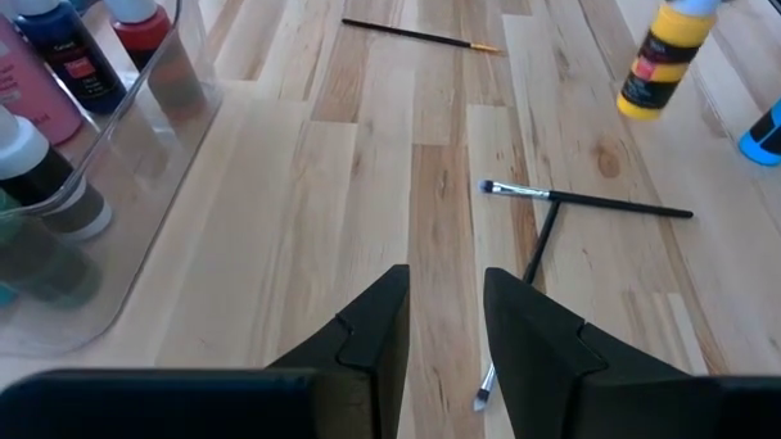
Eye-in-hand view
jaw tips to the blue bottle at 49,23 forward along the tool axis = 191 mm.
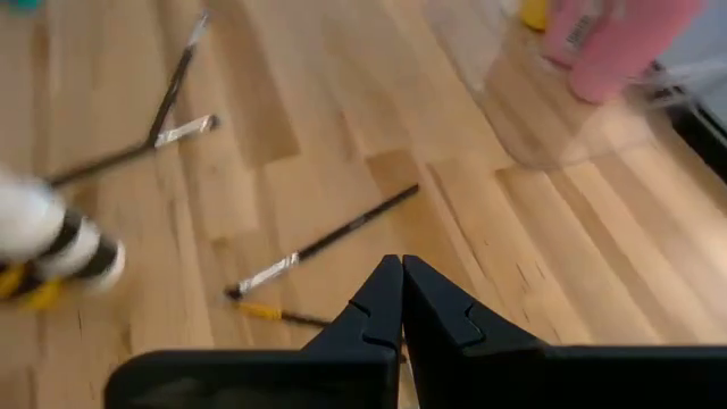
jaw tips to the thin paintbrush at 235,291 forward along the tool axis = 101 mm.
